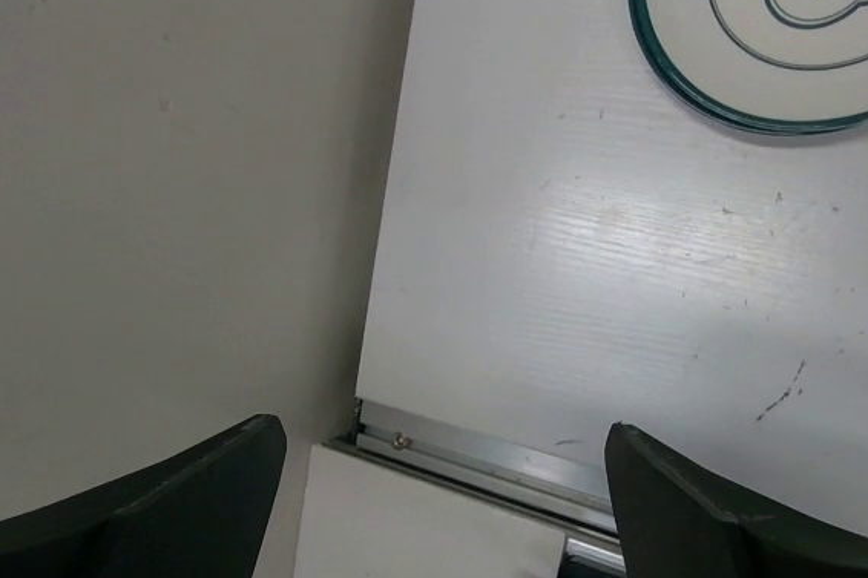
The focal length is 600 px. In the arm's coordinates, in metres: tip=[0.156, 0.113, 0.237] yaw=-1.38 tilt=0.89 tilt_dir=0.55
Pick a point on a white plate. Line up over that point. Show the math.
White plate: pixel (802, 54)
Going straight down, the gripper lands at: (607, 371)
Gap right in the image: about 0.096 m
Gap up in the image: about 0.165 m
Image right, in the arm's axes = (cos(yaw), sin(yaw)) = (cos(-1.38), sin(-1.38)) = (0.190, -0.982)
Image up, in the arm's axes = (-sin(yaw), cos(yaw)) = (0.982, 0.190)
Move = gap right * image right + gap up * image up = 0.096 * (0.190, -0.982) + 0.165 * (0.982, 0.190) = (0.180, -0.063) m
Goal = tip + move = (0.156, 0.113) + (0.180, -0.063) = (0.336, 0.050) m
Length of the move = sqrt(0.180^2 + (-0.063)^2) = 0.191 m
Lined up to begin with (within 0.02 m)? 0.191 >= 0.02, so no
